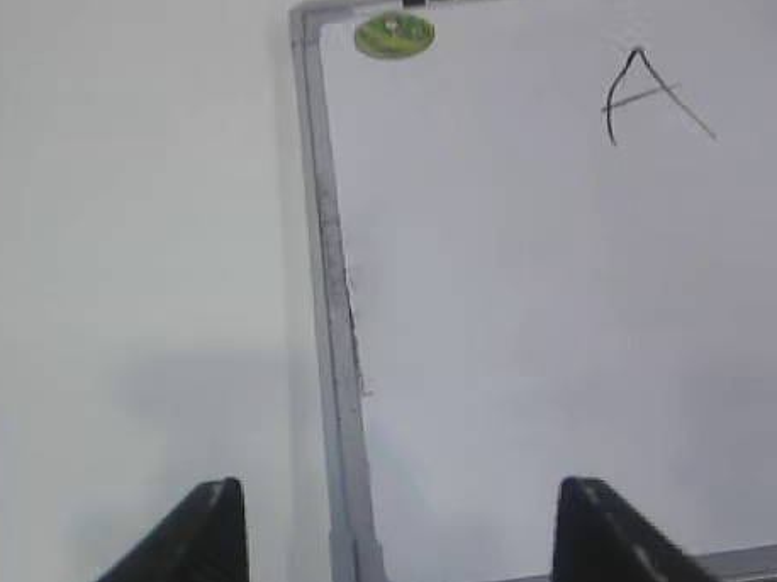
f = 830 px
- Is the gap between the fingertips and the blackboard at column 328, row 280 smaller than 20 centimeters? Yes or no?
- no
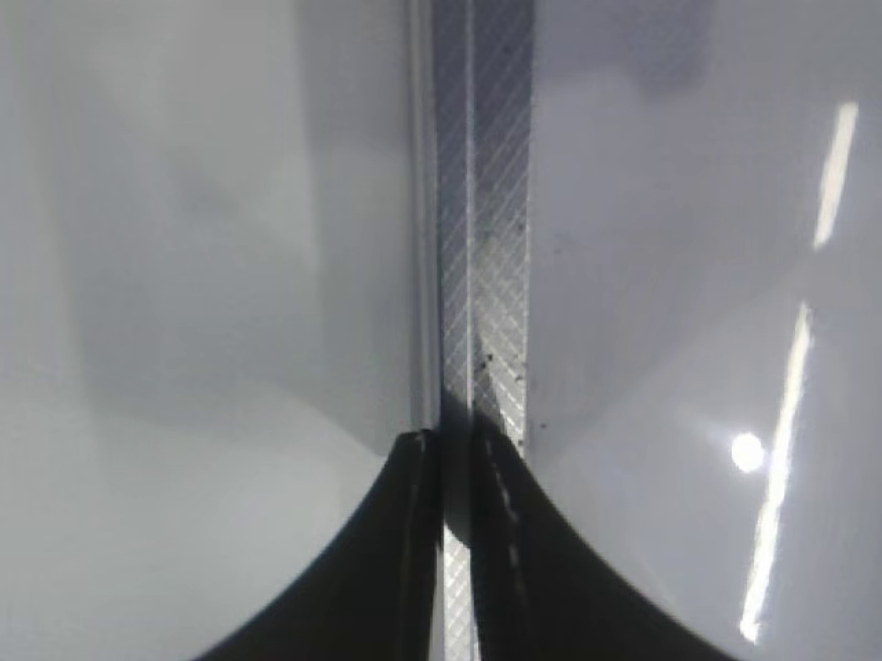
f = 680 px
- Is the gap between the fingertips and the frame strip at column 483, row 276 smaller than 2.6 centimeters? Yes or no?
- no
